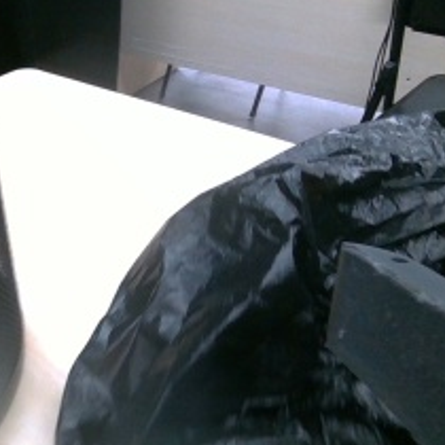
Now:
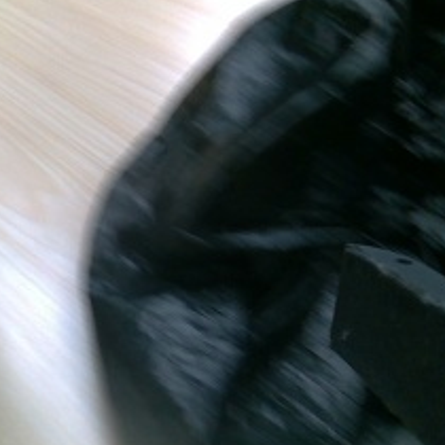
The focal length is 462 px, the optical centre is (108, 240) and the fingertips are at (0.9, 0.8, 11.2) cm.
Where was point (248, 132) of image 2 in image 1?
[191, 327]
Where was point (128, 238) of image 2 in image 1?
[89, 431]
